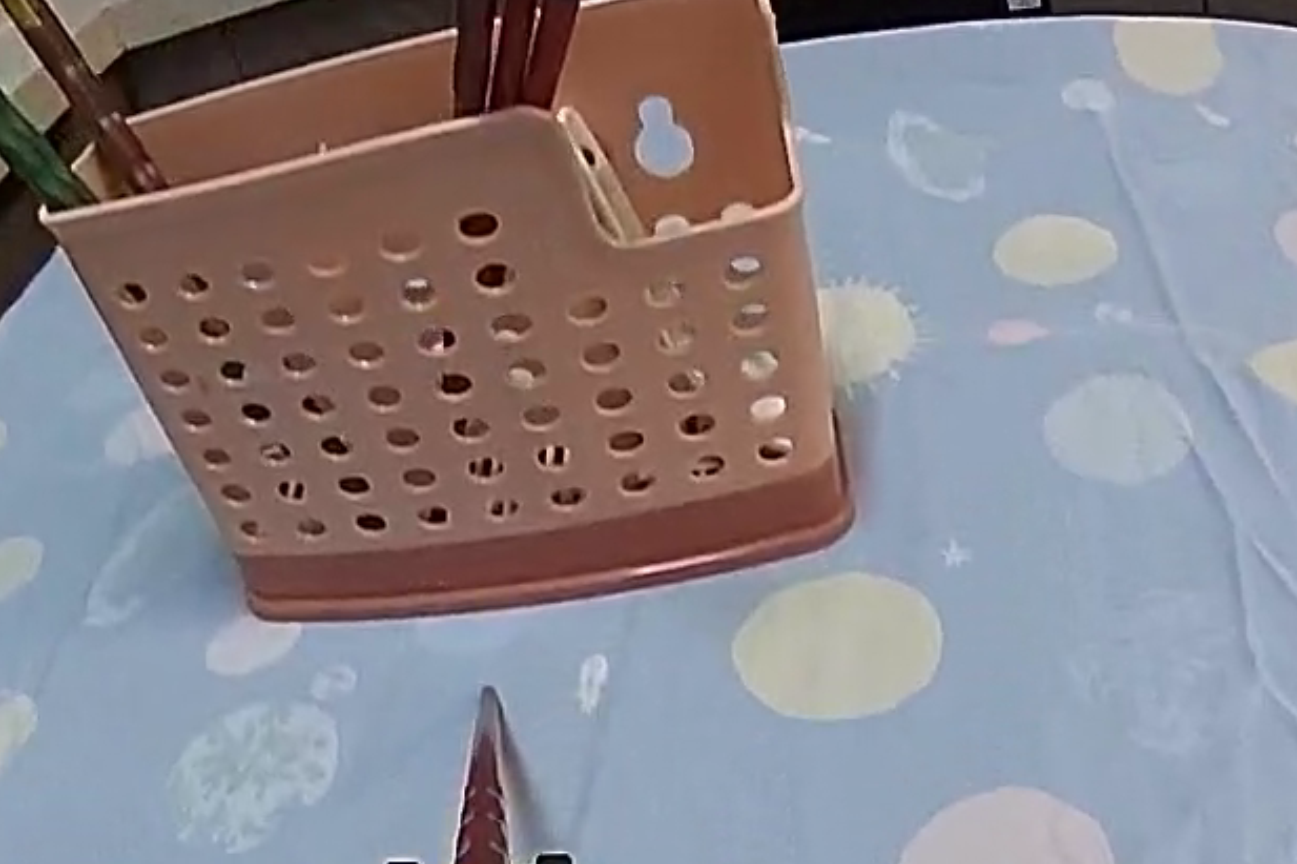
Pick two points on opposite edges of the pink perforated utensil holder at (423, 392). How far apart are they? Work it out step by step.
Real span ≈ 15.9 cm
Edges: (395, 44), (507, 604)
Apparent span = √((507 - 395)² + (604 - 44)²) = 571 px
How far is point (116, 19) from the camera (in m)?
0.889
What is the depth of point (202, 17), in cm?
88.5
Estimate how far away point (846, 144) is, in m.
0.508
